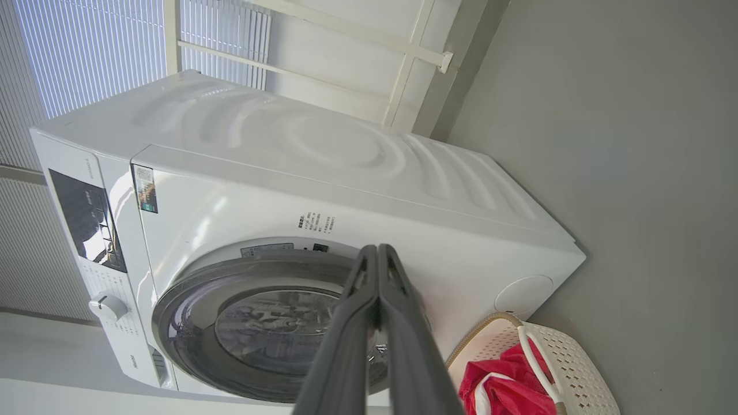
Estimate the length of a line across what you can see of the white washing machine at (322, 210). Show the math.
True span ≈ 96.7 cm
Edge pixels: (89, 292), (483, 155)
Span in pixels = √((483 - 89)² + (292 - 155)²) = 417 px
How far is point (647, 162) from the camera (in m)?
0.428
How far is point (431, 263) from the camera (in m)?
0.460
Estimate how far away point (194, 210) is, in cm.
38.0
